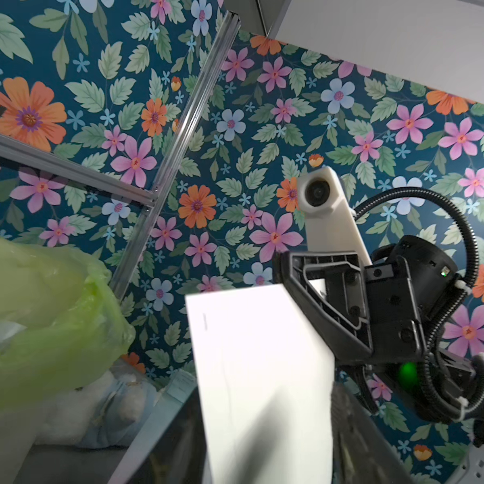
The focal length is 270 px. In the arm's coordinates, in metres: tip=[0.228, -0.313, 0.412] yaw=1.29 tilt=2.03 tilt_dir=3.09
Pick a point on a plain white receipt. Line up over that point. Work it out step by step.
Plain white receipt: at (261, 376)
Where the gripper would land: (267, 414)
Error right in the picture ≈ -0.006 m
Error up in the picture ≈ 0.004 m
Picture right, in the arm's axes = (cos(yaw), sin(yaw)) = (cos(1.29), sin(1.29)) = (0.277, 0.961)
Picture up, in the arm's axes = (-sin(yaw), cos(yaw)) = (-0.961, 0.277)
Move = error right · picture right + error up · picture up = -0.006 · (0.277, 0.961) + 0.004 · (-0.961, 0.277) = (-0.006, -0.005) m
Goal = tip + move = (0.228, -0.313) + (-0.006, -0.005) = (0.222, -0.318) m
Distance to move = √((-0.006)² + (-0.005)²) = 0.008 m
Lined up already (within 0.02 m)? 0.008 < 0.02, so yes
